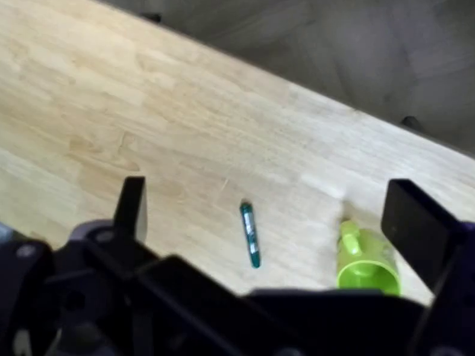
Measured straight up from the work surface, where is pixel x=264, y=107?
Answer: It's 0.0 centimetres up.
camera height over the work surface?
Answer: It's 66.7 centimetres up.
